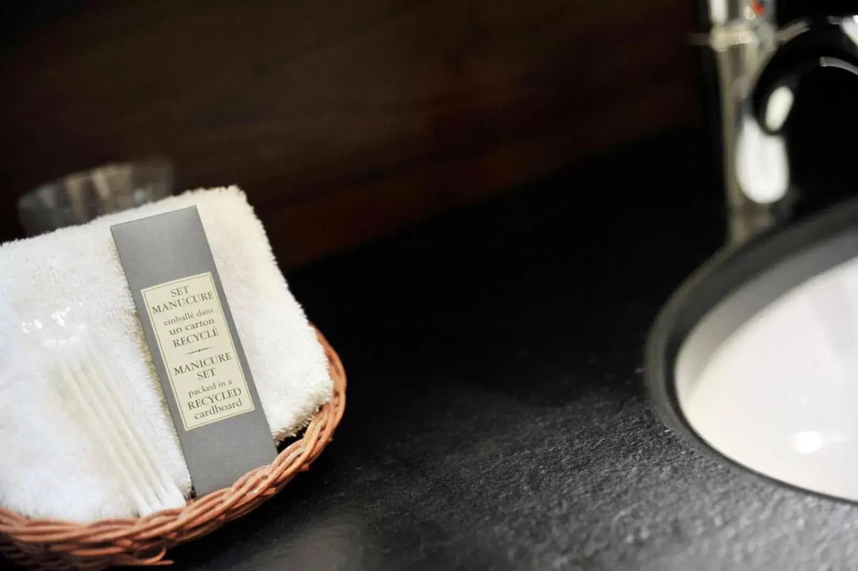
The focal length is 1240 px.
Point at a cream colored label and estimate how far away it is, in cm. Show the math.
Location: (198, 350)
Opposite edges: (174, 280), (221, 419)
Apparent size = √((221 − 174)² + (419 − 280)²) = 147 px
True size ≈ 5.3 cm
Depth = focal length × true size ÷ apparent size = 1240 × 5.3 ÷ 147 = 44.7 cm
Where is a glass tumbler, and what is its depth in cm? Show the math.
Location: (94, 194)
Opposite edges: (18, 215), (172, 171)
Apparent size = √((172 − 18)² + (215 − 171)²) = 160 px
True size ≈ 7.4 cm
Depth = focal length × true size ÷ apparent size = 1240 × 7.4 ÷ 160 = 57.4 cm
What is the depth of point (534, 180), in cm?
76.1
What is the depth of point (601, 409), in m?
0.49
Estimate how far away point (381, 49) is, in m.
0.68
